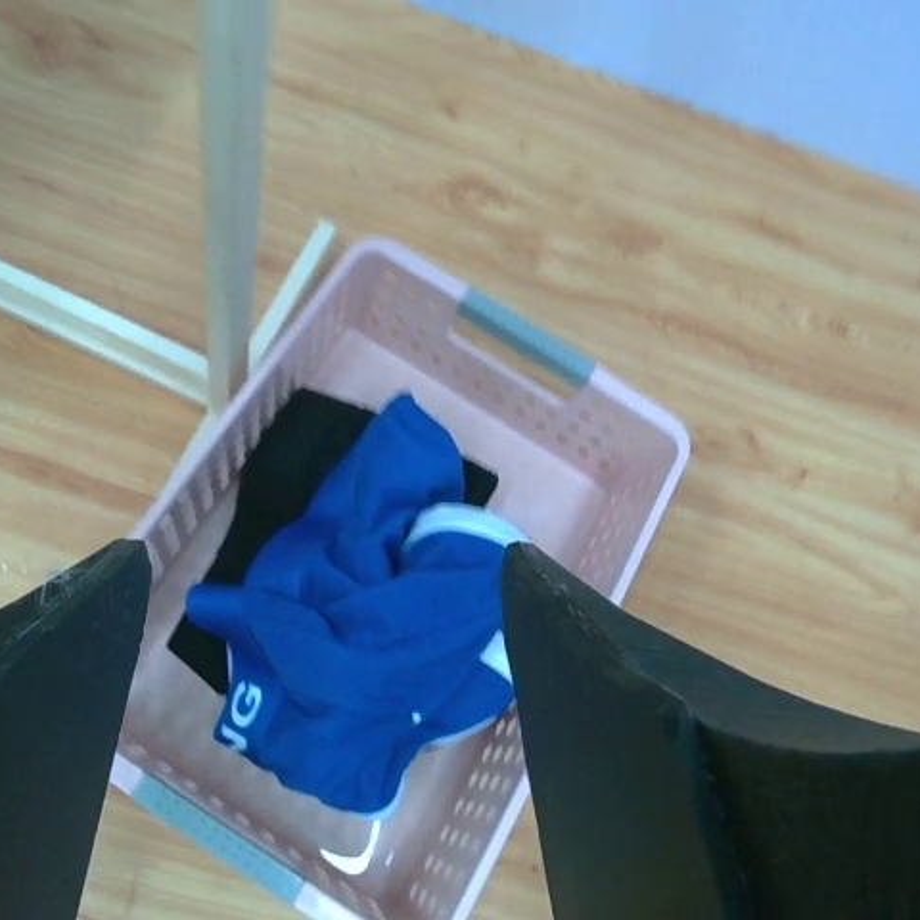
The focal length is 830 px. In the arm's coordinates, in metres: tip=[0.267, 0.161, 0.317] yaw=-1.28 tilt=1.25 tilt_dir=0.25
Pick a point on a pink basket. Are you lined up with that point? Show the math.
Pink basket: at (587, 449)
Going straight down, the gripper lands at: (275, 697)
Offset right in the picture ≈ 0.179 m
Offset up in the picture ≈ 0.147 m
Picture right, in the arm's axes = (cos(yaw), sin(yaw)) = (cos(-1.28), sin(-1.28)) = (0.287, -0.958)
Picture up, in the arm's axes = (-sin(yaw), cos(yaw)) = (0.958, 0.287)
Move = offset right × picture right + offset up × picture up = 0.179 × (0.287, -0.958) + 0.147 × (0.958, 0.287) = (0.192, -0.129) m
Target = tip + move = (0.267, 0.161) + (0.192, -0.129) = (0.459, 0.032) m
Length of the move = √(0.192² + (-0.129)²) = 0.231 m
Lined up (within 0.02 m)? 0.231 ≥ 0.02, so no
